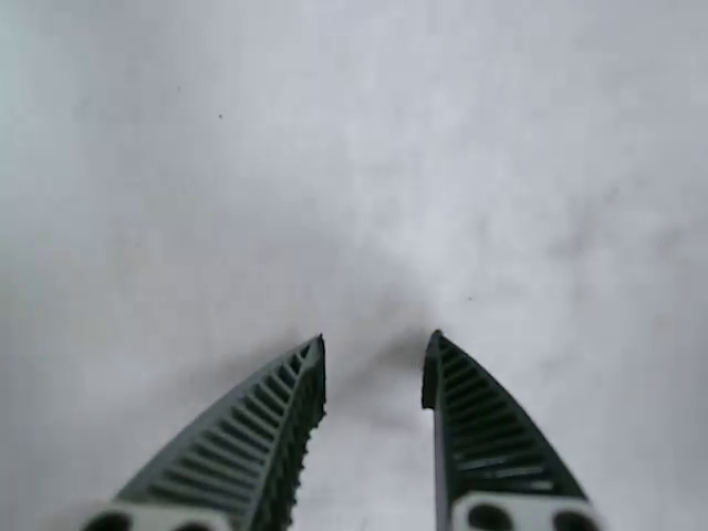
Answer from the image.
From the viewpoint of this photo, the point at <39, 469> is 14 centimetres away.
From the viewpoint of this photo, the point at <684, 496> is 12 centimetres away.
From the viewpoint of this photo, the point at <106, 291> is 13 centimetres away.
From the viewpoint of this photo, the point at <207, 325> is 13 centimetres away.
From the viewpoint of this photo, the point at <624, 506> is 13 centimetres away.
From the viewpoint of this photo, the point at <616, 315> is 12 centimetres away.
